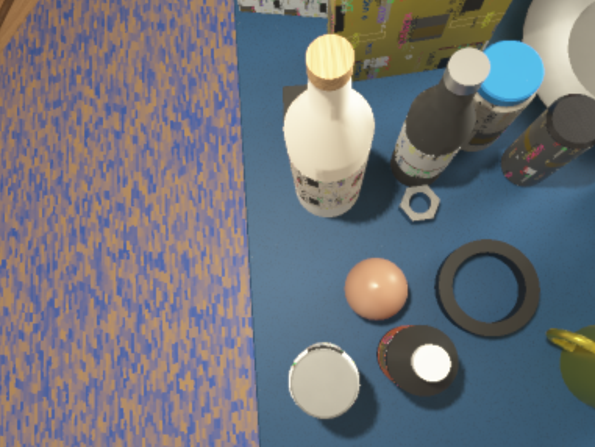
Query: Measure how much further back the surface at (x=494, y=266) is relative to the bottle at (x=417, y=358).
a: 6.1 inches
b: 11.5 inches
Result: a
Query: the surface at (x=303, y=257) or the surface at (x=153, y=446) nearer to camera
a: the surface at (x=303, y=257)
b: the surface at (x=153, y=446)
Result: a
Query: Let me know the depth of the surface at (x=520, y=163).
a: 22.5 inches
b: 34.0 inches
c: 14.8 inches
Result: a
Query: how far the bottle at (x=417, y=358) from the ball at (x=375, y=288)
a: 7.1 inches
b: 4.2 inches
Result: b
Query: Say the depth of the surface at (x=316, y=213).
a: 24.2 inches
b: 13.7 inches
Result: a
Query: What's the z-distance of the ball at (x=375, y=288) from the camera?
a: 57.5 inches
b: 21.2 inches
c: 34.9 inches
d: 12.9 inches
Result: b
